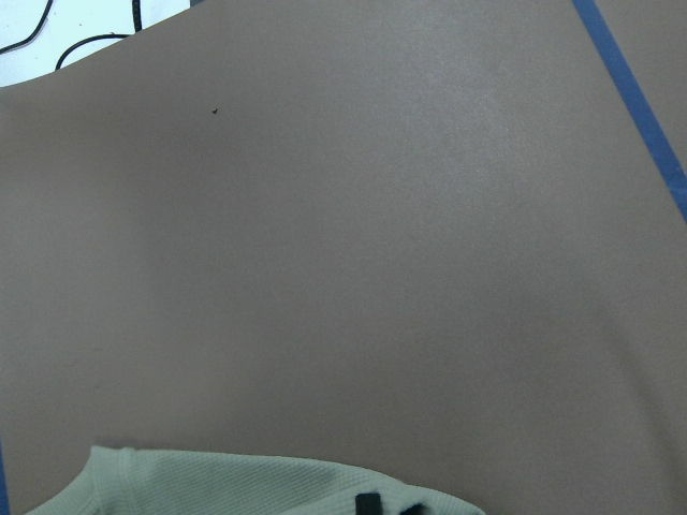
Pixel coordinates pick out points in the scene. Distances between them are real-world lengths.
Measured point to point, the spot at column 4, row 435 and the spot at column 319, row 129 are 258 millimeters apart.
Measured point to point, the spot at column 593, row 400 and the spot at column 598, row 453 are 23 millimeters apart.
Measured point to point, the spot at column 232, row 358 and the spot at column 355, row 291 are 77 millimeters apart.
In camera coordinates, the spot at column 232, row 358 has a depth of 271 millimeters.
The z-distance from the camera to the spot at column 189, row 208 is 297 millimeters.
